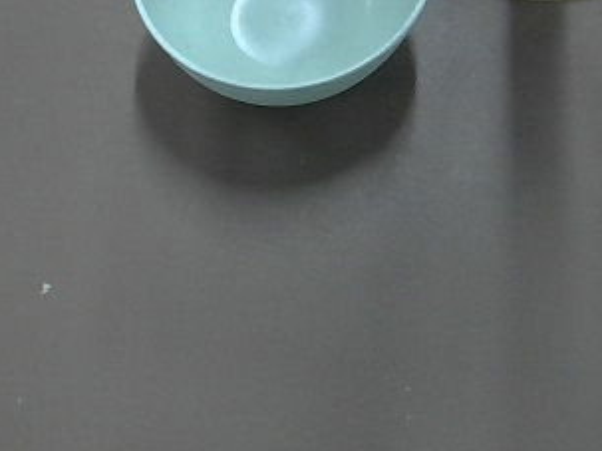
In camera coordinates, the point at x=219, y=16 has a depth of 443 mm.
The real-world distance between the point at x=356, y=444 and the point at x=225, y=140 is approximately 153 mm.
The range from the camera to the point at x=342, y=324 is 409 mm.
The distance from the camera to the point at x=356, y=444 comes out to 393 mm.
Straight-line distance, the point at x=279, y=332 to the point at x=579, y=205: 145 mm.
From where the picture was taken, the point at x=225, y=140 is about 438 mm away.
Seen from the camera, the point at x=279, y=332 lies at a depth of 409 mm.
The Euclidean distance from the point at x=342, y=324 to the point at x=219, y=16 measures 159 mm.
